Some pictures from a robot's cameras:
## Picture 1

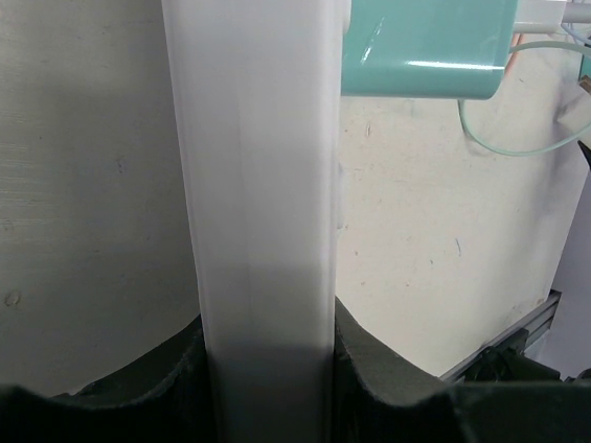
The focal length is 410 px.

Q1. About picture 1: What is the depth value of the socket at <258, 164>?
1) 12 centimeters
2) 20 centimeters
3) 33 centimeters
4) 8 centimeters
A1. 4) 8 centimeters

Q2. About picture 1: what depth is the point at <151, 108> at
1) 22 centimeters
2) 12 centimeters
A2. 2) 12 centimeters

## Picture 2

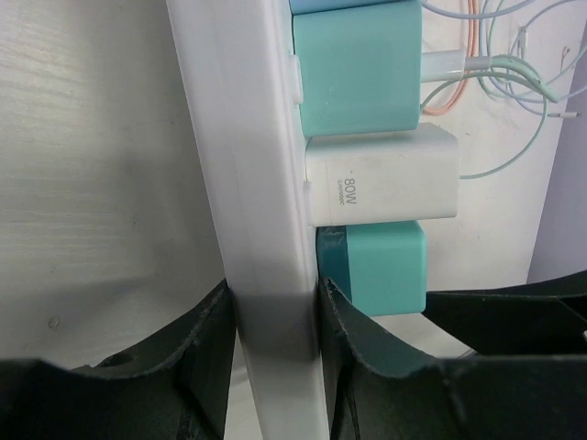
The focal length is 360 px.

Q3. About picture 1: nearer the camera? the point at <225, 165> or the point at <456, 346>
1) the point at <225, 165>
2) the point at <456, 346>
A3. 1) the point at <225, 165>

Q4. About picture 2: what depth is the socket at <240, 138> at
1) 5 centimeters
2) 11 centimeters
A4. 2) 11 centimeters

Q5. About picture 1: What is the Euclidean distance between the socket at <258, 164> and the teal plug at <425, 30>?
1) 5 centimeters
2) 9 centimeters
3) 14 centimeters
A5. 1) 5 centimeters

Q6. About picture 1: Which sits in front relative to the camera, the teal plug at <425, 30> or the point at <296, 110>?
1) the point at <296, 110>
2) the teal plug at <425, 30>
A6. 1) the point at <296, 110>

